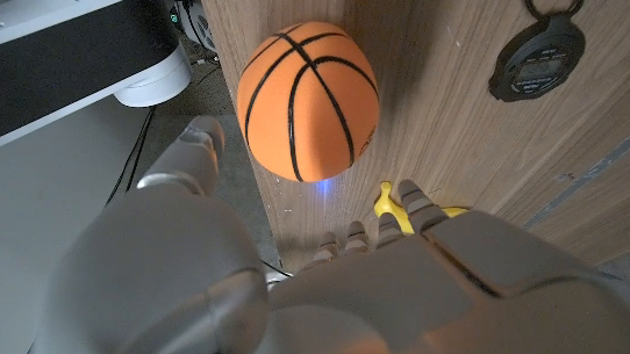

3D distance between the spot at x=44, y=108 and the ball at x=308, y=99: 18 inches
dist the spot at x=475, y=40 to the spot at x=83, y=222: 55 inches
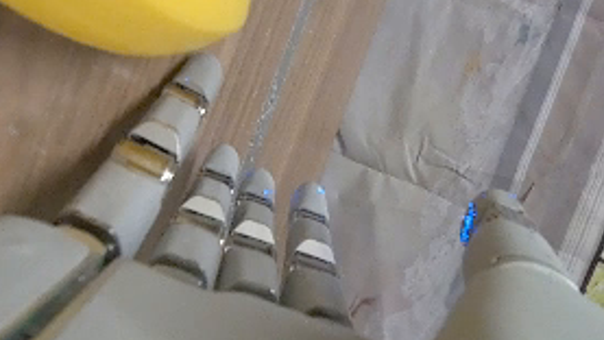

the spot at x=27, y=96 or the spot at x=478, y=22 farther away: The spot at x=478, y=22
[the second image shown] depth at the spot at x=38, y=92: 5 inches
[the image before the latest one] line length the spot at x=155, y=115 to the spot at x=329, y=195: 58 inches
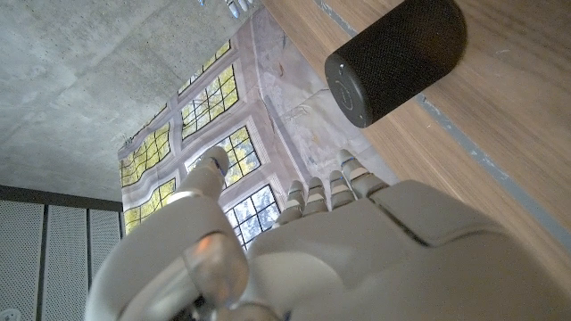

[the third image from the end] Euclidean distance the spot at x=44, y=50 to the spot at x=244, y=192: 34 inches
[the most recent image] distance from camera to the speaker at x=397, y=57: 7 inches
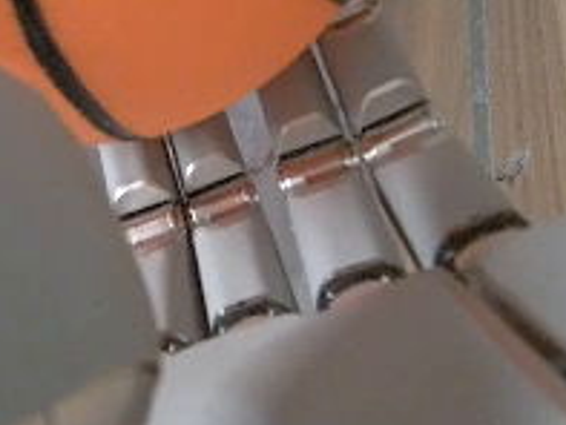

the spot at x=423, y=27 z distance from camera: 22 inches
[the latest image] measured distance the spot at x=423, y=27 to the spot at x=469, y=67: 5 inches
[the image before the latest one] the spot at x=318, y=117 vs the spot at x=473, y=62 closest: The spot at x=473, y=62
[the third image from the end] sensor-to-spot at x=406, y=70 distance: 21 inches
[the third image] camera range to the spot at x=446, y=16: 7 inches
